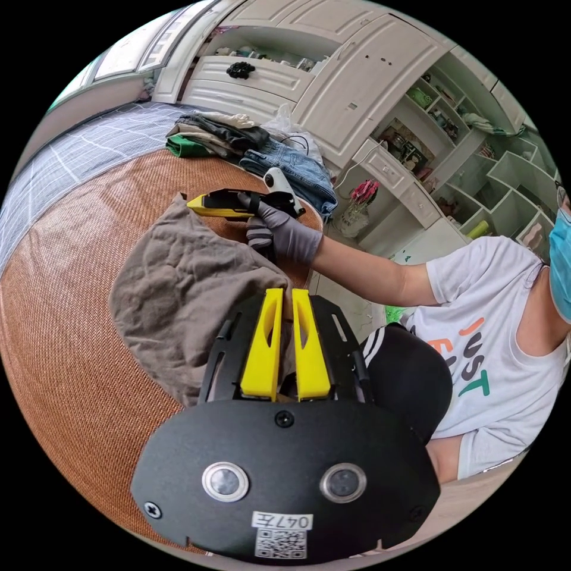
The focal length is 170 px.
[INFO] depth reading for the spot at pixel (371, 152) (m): 2.5
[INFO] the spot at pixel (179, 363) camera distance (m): 0.6
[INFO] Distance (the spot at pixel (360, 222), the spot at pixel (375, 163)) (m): 2.3
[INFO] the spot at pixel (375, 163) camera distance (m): 2.7
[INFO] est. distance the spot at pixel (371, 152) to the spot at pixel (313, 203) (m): 2.3
